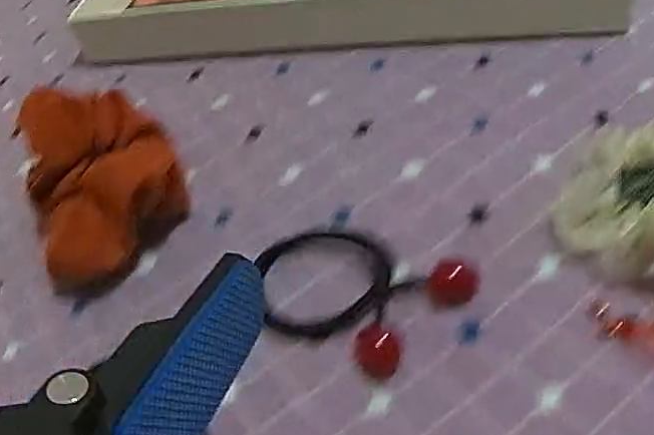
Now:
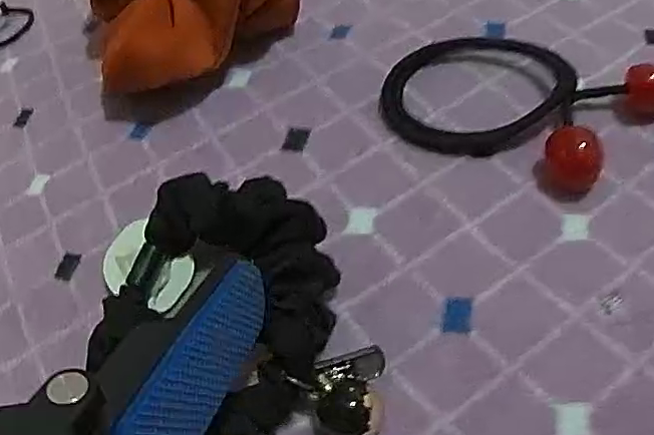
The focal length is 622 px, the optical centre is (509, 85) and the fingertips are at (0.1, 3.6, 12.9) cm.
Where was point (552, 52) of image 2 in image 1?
[381, 242]
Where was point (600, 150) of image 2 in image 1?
[399, 342]
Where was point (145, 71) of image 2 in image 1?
[75, 266]
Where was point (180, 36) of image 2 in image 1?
[95, 238]
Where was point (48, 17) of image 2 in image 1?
[7, 192]
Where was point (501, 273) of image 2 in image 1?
out of view
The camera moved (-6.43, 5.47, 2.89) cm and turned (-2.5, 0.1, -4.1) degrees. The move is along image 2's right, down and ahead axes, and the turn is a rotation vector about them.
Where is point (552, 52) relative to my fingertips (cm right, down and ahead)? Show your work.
Match in image 1: (381, 242)
Lens distortion: small
Corrected for the turn = (381, 242) rotated by (2.5, -0.1, 4.1) degrees = (371, 204)
Disparity in x = 371 - 552 = -181 px
Pixels from centre = 371 - 509 = -138 px
Depth = (focal length * move right - pixels from centre * move ahead) / disparity = (622 * (-6.43) - (-138) * 2.89) / (-181) = (-3999.46 - (-398.82)) / (-181) = -3600.64 / (-181) = 19.9 cm
Right of the camera = (x - centre x) * depth / focal length = (552 - 509) * 19.9 / 622 = 1.4 cm
Down from the camera = (y - centre y) * depth / focal length = (52 - 85) * 19.9 / 622 = -1.1 cm
Offset = (right, down, depth) - fingertips = (1.4, -1.1, 19.9) - (0.1, 3.6, 12.9) = (1.3, -4.7, 7.0) cm
Between the fingers? no
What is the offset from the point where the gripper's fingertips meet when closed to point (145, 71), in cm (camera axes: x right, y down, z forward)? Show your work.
Match in image 1: (75, 266)
Lens distortion: too large to triangulate
Depth by eye ≈ 16.1 cm
Right of the camera ≈ -10.7 cm
Down from the camera ≈ -0.4 cm
Offset = (right, down, depth) - fingertips = (-10.7, -0.4, 16.1) - (0.1, 3.6, 12.9) = (-10.8, -4.0, 3.2) cm
Between the fingers? no
